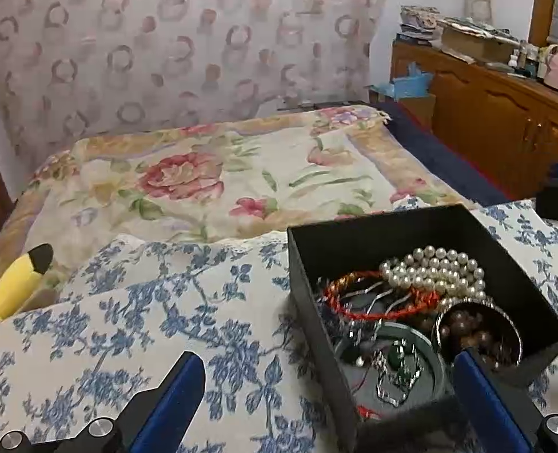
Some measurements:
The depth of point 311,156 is 104.9cm.
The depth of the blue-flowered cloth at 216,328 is 22.3cm.
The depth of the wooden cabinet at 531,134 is 115.7cm.
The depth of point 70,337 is 22.0cm.
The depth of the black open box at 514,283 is 17.7cm.
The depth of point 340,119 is 126.8cm.
